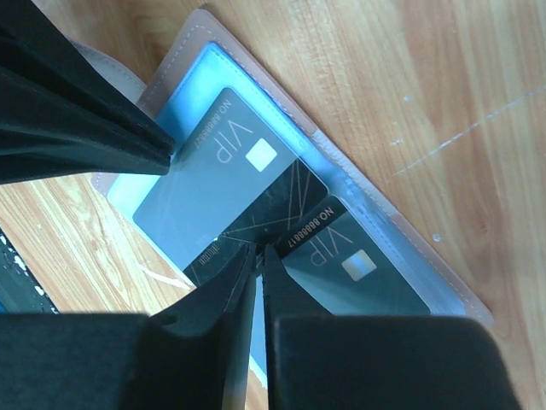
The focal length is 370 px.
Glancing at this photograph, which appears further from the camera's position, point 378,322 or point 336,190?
point 336,190

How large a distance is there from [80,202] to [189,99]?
0.10 m

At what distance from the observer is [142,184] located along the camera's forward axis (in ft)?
0.55

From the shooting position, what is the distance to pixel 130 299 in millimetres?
219

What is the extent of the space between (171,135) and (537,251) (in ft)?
0.47

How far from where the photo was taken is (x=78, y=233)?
20.9 centimetres

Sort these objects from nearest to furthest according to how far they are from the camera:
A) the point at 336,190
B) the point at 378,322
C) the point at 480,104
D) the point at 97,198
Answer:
1. the point at 378,322
2. the point at 480,104
3. the point at 336,190
4. the point at 97,198

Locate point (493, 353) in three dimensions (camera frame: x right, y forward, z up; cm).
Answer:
(1.9, 3.2, -1.3)

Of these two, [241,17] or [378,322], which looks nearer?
[378,322]

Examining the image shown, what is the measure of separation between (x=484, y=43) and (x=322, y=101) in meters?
0.05

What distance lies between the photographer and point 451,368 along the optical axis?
3.0 cm

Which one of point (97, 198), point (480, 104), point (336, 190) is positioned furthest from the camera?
point (97, 198)

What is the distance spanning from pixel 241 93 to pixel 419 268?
0.298ft

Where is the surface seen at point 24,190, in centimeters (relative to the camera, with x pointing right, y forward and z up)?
(-14.3, 20.9, 0.8)

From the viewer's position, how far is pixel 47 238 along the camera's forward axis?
222 millimetres

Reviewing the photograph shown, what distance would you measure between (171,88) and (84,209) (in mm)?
97

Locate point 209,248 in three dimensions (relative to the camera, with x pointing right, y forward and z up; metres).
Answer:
(-0.029, 0.165, -0.020)

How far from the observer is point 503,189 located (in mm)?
121

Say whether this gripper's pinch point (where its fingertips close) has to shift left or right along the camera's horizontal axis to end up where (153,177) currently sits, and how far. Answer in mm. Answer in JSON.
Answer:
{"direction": "left", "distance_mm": 47}

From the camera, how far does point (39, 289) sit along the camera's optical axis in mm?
252

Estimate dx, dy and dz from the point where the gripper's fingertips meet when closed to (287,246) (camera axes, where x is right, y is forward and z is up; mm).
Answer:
(12, -2, 2)

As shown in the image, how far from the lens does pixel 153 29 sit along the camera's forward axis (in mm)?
138

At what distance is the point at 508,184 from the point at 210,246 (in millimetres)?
117

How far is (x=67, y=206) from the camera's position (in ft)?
0.66

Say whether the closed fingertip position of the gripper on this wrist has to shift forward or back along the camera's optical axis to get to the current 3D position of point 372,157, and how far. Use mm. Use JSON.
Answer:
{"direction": "back", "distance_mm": 18}

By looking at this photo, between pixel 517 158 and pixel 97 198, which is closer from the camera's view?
pixel 517 158

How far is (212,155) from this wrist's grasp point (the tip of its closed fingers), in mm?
43
